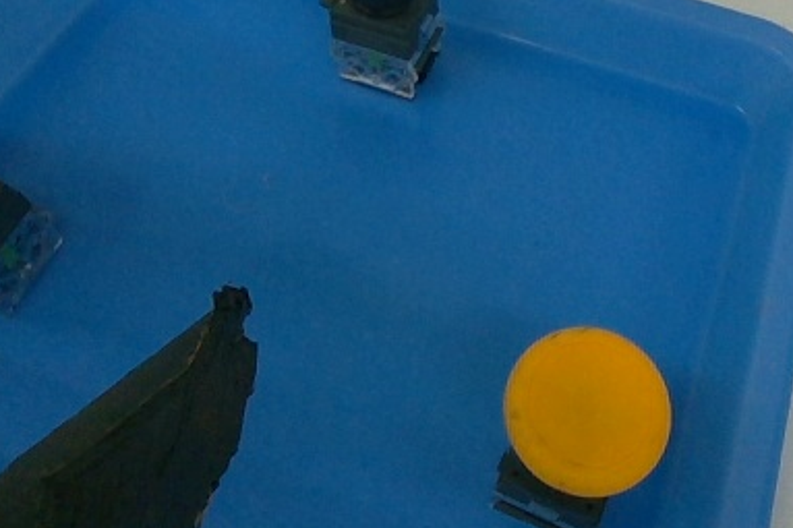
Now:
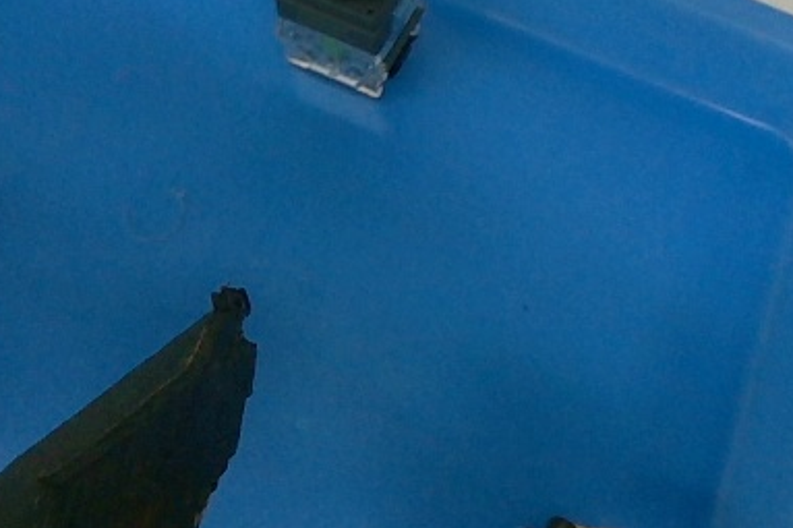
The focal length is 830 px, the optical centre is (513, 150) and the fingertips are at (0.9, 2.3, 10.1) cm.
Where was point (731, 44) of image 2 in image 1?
[686, 37]
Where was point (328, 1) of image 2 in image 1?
[370, 20]
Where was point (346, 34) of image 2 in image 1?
[385, 45]
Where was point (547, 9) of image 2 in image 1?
[542, 24]
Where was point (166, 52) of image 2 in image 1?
[246, 77]
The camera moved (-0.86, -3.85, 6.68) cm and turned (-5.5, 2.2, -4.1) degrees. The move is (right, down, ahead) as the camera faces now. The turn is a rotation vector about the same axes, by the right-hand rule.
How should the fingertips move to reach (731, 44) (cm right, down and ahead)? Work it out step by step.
Match in image 1: (686, 37)
Lens distortion: small
With the camera's turn undone = (686, 37) rotated by (5.5, -2.2, 4.1) degrees = (666, -32)
Parallax in y = -32 - 44 = -76 px
Pixels from centre = -32 - 150 = -182 px
Depth = (focal length * move down - pixels from centre * move ahead) / parallax = (830 * (-3.85) - (-182) * 6.68) / (-76) = (-3195.5 - (-1215.76)) / (-76) = -1979.74 / (-76) = 26.0 cm
Right of the camera = (x - centre x) * depth / focal length = (731 - 513) * 26.0 / 830 = 6.8 cm
Down from the camera = (y - centre y) * depth / focal length = (44 - 150) * 26.0 / 830 = -3.3 cm
Offset = (right, down, depth) - fingertips = (6.8, -3.3, 26.0) - (0.9, 2.3, 10.1) = (5.9, -5.6, 15.9) cm
If I closed now, would that point be between the fingertips? no
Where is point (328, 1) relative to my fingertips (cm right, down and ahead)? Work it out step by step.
Match in image 1: (370, 20)
Lens distortion: small
With the camera's turn undone = (370, 20) rotated by (5.5, -2.2, 4.1) degrees = (347, -76)
Parallax in y = -76 - 1 = -77 px
Pixels from centre = -76 - 150 = -226 px
Depth = (focal length * move down - pixels from centre * move ahead) / parallax = (830 * (-3.85) - (-226) * 6.68) / (-77) = (-3195.5 - (-1509.68)) / (-77) = -1685.82 / (-77) = 21.9 cm
Right of the camera = (x - centre x) * depth / focal length = (328 - 513) * 21.9 / 830 = -4.9 cm
Down from the camera = (y - centre y) * depth / focal length = (1 - 150) * 21.9 / 830 = -3.9 cm
Offset = (right, down, depth) - fingertips = (-4.9, -3.9, 21.9) - (0.9, 2.3, 10.1) = (-5.8, -6.2, 11.8) cm
If I closed now, would that point be between the fingertips? no
